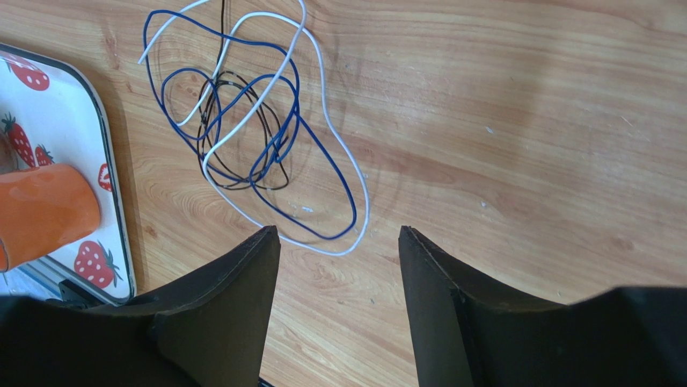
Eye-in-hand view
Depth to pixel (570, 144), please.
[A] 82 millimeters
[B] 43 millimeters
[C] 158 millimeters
C
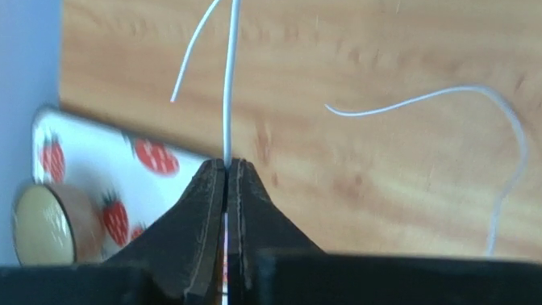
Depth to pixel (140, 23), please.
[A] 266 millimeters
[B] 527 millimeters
B
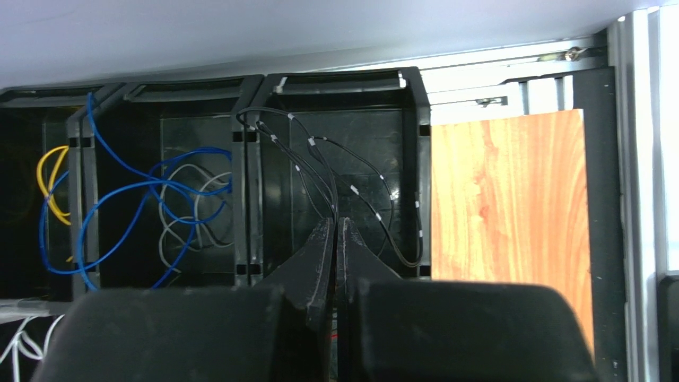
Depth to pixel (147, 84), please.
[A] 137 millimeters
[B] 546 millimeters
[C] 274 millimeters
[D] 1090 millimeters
C
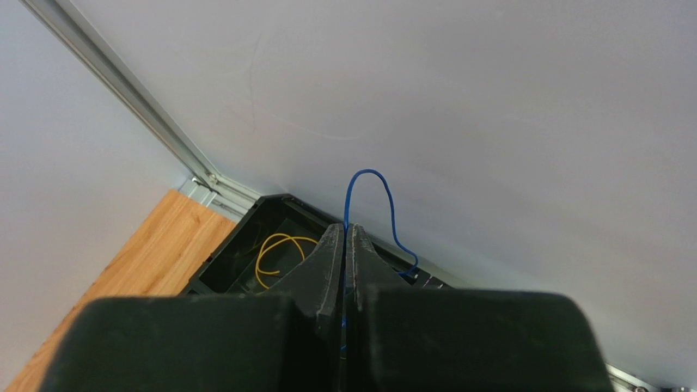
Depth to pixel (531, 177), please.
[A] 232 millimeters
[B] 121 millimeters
A
